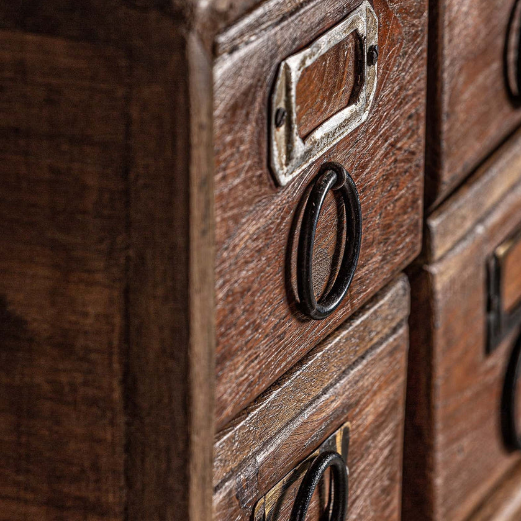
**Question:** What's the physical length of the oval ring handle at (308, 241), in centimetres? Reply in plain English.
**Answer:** Looks like 4.5 centimeters.

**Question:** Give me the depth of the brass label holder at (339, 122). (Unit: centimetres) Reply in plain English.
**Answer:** I'd estimate 52.6 centimeters.

